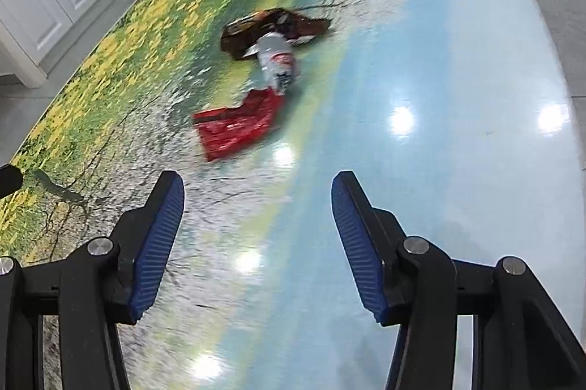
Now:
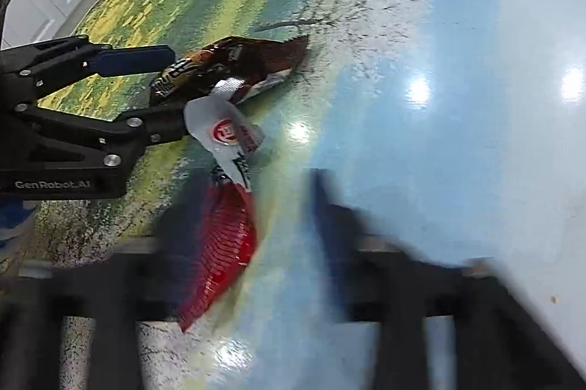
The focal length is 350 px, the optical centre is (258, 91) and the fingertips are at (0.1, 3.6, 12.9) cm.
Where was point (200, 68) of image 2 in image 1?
[258, 23]
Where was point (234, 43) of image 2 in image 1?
[282, 12]
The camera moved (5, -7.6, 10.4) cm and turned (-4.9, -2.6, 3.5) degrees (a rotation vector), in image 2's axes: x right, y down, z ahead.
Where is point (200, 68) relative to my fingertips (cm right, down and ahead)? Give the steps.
Same point in image 1: (258, 23)
Lens distortion: small
Without the rotation = (258, 23) rotated by (4.9, 2.6, -3.5) degrees = (269, -9)
Shift in y = -9 − 68 = -77 px
Pixels from centre = -9 − 91 = -100 px
Depth = (focal length × move down − pixels from centre × move ahead) ÷ shift = (350 × (-7.6) − (-100) × 10.4) ÷ (-77) = (-2660 − (-1040)) ÷ (-77) = -1620 ÷ (-77) = 21.0 cm
Right of the camera = (x − centre x) × depth ÷ focal length = (200 − 258) × 21.0 ÷ 350 = -3.5 cm
Down from the camera = (y − centre y) × depth ÷ focal length = (68 − 91) × 21.0 ÷ 350 = -1.4 cm
Offset = (right, down, depth) − fingertips = (-3.5, -1.4, 21.0) − (0.1, 3.6, 12.9) = (-3.6, -5.0, 8.1) cm
Between the fingers? no
